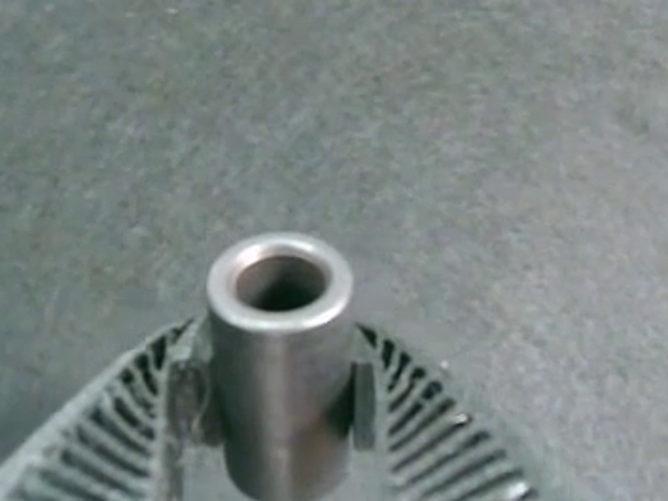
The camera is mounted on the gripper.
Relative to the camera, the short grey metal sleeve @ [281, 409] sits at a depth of 4.6 in.
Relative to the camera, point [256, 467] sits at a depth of 4.9 in.
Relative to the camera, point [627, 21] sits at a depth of 8.9 in.
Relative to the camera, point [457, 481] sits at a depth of 3.7 in.
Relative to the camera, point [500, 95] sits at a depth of 8.2 in.
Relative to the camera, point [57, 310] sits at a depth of 6.6 in.
